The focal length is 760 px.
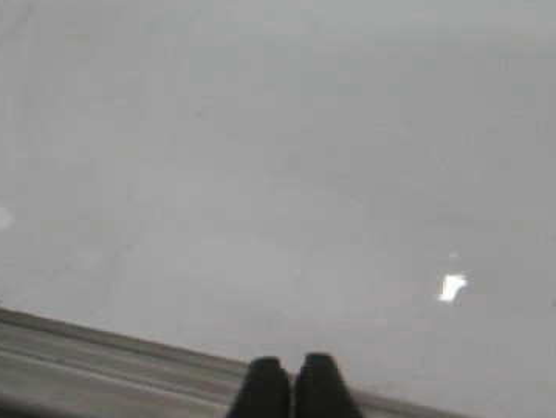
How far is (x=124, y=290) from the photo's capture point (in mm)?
184

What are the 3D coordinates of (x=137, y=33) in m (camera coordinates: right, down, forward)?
(-0.034, -0.042, 0.184)

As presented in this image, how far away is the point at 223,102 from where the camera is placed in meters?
0.177

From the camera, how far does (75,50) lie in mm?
189

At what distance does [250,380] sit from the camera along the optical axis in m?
0.101

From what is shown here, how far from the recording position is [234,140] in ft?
0.578

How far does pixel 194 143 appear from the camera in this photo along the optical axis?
0.179 metres

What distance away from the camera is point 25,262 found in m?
0.192

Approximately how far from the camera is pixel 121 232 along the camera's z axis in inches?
7.27

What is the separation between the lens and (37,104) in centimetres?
19.2
